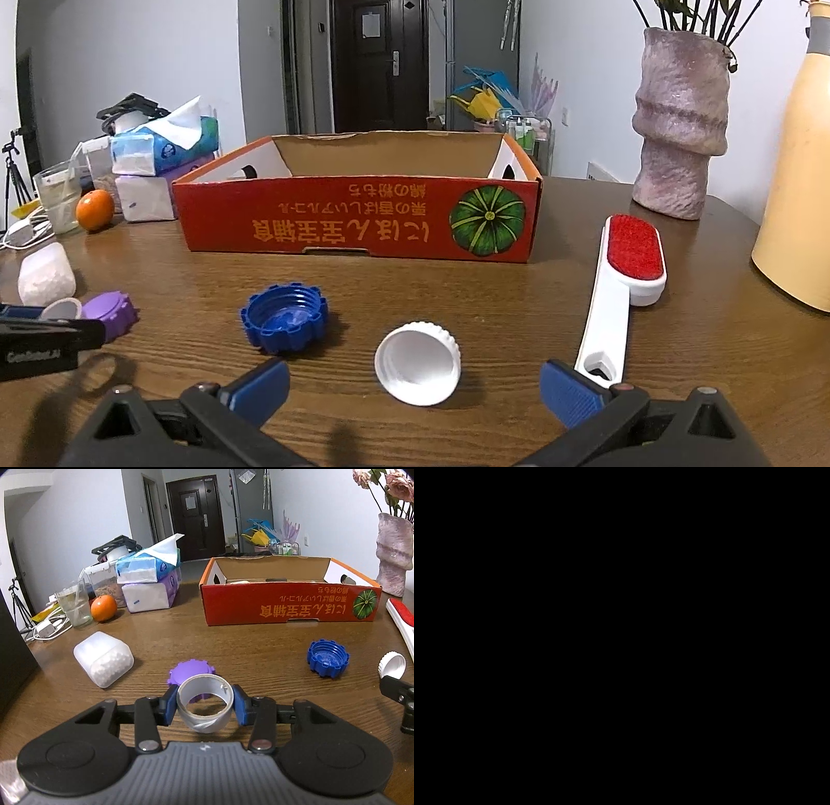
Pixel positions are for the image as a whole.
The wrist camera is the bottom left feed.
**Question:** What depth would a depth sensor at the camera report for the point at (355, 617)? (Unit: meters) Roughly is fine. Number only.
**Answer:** 0.27

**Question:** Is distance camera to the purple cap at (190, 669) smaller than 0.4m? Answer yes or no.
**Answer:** yes

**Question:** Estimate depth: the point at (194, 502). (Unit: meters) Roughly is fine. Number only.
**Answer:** 3.59

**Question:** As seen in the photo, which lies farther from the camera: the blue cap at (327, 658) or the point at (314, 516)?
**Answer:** point at (314, 516)

